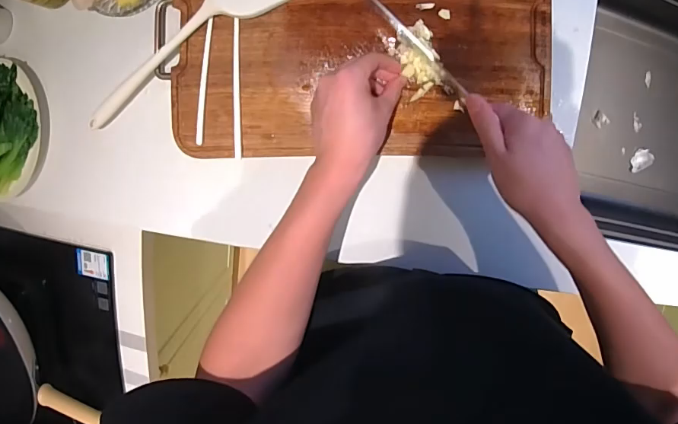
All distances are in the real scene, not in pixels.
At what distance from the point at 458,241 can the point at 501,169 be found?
7.86 inches

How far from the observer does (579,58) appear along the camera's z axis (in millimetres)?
500

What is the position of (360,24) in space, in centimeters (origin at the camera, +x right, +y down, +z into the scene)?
(2.0, -20.6, 49.1)

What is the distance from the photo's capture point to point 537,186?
36.6 cm

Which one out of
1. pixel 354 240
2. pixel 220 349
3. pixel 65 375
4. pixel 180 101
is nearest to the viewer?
pixel 220 349

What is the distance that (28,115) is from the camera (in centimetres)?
53.6

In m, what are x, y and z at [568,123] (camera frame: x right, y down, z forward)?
(0.281, -0.113, 0.527)

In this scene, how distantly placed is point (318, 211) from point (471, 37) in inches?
10.23

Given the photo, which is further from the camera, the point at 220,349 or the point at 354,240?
the point at 354,240

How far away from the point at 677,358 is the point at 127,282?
0.745 meters

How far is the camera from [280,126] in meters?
0.528

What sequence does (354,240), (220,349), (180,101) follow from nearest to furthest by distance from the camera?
(220,349)
(180,101)
(354,240)

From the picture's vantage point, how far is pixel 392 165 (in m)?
0.553

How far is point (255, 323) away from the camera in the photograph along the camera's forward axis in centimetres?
40.0

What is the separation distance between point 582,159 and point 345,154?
0.500 m

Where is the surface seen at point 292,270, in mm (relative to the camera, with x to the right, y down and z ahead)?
(-42, 51, 414)

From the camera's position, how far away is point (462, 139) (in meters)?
0.519

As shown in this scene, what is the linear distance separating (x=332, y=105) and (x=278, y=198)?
159 millimetres

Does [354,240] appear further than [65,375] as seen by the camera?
No

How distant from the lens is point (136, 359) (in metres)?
0.734

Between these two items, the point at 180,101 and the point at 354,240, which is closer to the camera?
the point at 180,101

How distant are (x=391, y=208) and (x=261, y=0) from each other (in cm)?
28.8

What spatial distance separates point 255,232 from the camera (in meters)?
0.565
